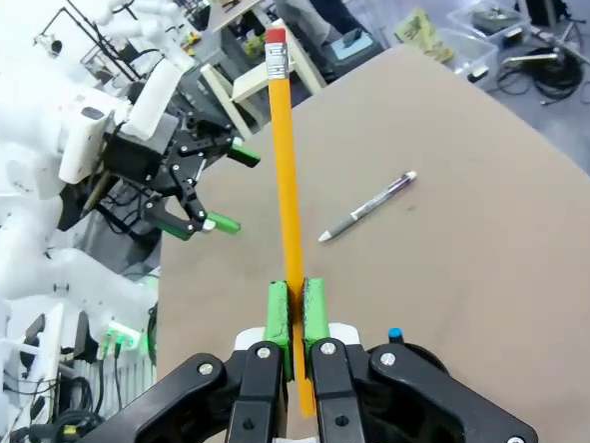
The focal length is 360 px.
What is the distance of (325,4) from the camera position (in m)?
1.599

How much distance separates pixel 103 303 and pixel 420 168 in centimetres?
64.9

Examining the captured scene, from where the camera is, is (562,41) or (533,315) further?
(562,41)

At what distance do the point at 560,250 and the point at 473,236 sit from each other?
0.304 feet

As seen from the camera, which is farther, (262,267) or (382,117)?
(382,117)

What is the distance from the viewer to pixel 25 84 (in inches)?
11.45

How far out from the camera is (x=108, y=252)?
8.528 feet

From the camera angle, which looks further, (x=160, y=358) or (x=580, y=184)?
(x=160, y=358)

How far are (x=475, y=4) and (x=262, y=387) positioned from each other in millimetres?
2368

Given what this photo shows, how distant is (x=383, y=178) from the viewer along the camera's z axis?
1.469ft

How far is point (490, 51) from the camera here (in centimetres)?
145.0

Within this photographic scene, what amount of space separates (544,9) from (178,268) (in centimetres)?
197.6

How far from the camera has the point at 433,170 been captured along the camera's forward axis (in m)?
0.412

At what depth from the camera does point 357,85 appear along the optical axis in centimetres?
60.9

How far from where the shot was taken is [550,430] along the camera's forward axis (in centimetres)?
19.6

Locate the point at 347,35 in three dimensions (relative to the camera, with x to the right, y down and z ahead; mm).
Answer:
(253, -885, 1561)

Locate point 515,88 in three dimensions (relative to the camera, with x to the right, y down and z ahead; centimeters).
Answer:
(105.8, -63.8, 143.2)

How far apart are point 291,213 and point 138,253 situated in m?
2.452

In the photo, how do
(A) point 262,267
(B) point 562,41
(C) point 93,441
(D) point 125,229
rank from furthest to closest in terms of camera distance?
(D) point 125,229 → (B) point 562,41 → (A) point 262,267 → (C) point 93,441

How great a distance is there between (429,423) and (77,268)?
0.721m

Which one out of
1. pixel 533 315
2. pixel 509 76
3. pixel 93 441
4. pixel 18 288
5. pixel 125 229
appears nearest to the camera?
pixel 93 441

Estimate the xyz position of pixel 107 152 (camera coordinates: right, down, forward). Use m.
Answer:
(-0.189, -0.070, 0.327)

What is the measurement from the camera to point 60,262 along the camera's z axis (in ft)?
1.972
